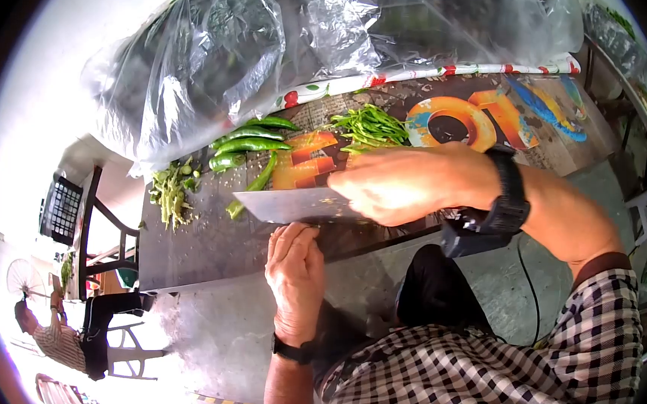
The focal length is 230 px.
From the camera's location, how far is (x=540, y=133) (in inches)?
10.11

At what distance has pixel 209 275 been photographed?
0.33 metres

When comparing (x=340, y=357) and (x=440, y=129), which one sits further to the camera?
(x=340, y=357)

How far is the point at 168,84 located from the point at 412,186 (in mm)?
347

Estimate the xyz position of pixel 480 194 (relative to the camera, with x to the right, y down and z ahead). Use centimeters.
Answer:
(10.5, -0.6, 13.0)

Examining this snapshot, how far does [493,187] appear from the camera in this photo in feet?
0.41

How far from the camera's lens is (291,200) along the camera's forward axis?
25.7cm

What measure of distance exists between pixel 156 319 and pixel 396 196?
182.3 centimetres

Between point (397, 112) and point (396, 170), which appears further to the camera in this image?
point (397, 112)

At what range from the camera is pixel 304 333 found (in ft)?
0.81

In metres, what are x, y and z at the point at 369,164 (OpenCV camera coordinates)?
(0.038, -0.031, 0.187)

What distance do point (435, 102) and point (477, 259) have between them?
2.601 feet

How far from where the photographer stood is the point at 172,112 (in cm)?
28.5

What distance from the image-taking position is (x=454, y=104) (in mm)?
325

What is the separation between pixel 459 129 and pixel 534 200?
0.23 m

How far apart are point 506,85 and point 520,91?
36mm

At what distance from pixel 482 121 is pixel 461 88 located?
0.275 ft

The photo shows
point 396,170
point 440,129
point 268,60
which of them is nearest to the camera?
point 396,170

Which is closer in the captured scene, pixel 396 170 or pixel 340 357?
pixel 396 170

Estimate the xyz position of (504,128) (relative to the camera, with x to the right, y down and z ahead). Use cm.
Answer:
(29.7, -12.7, 28.2)

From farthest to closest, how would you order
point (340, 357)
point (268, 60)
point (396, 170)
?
point (340, 357) → point (268, 60) → point (396, 170)

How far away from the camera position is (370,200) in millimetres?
184

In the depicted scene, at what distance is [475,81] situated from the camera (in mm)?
331
